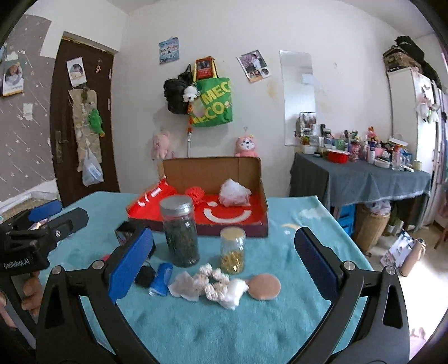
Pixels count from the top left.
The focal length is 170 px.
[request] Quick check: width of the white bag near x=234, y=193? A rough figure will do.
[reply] 10 cm.
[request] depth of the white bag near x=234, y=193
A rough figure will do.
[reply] 52 cm.
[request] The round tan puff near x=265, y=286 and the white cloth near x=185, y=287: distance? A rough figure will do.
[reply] 12 cm.
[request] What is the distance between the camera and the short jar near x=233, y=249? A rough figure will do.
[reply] 26 cm.
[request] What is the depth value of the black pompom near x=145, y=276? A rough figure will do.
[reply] 23 cm.
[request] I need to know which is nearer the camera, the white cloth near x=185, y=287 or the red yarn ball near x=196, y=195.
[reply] The white cloth.
